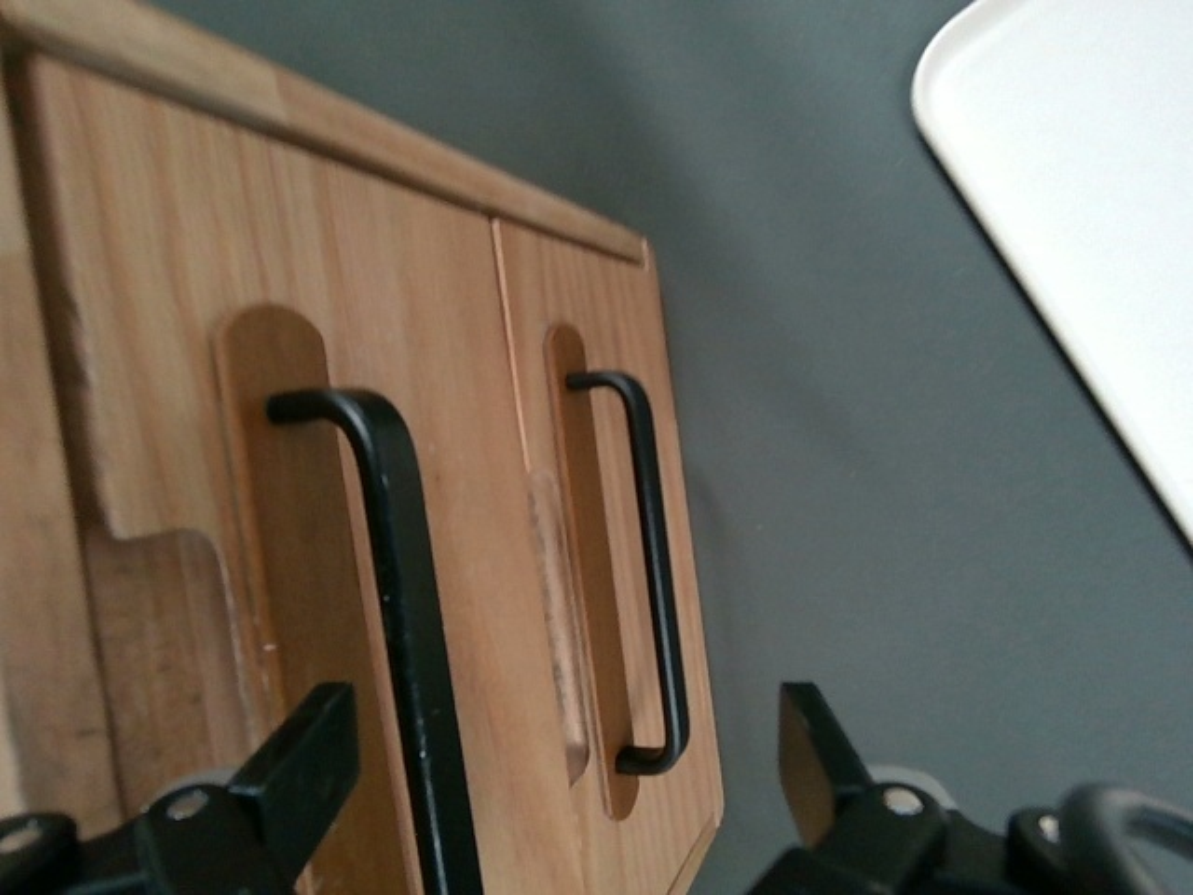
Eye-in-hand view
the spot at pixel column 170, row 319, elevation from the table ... 29.2 centimeters
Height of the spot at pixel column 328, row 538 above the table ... 26.2 centimeters
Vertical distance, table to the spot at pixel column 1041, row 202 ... 0.0 centimeters
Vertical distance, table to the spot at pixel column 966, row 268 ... 0.0 centimeters
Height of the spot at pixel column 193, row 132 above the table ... 28.0 centimeters
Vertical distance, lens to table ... 38.7 centimeters
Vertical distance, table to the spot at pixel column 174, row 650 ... 30.1 centimeters
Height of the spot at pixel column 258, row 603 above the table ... 28.4 centimeters
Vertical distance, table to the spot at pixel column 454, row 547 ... 21.2 centimeters
